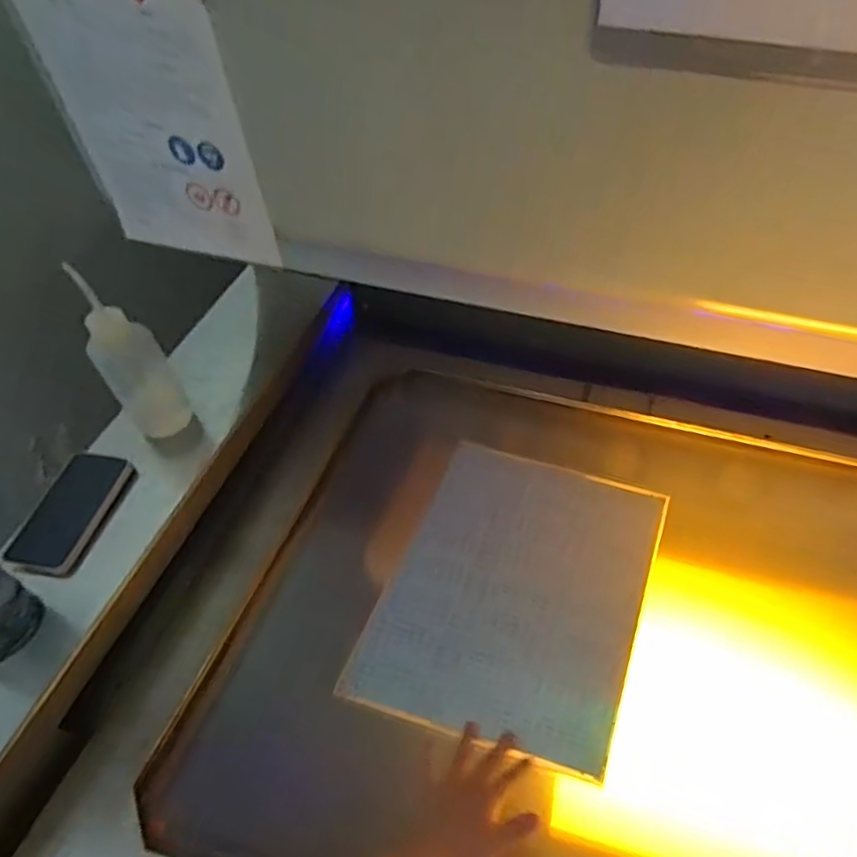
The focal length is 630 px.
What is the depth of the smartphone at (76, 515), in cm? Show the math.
Edges: (116, 457), (28, 573)
Actual size across the view ~ 16.7 cm
Size in the image = sqrt((116 - 28)**2 + (573 - 457)**2) = 146 px
Distance = focal length * actual size / size in the image = 630 * 16.7 / 146 = 72.1 cm
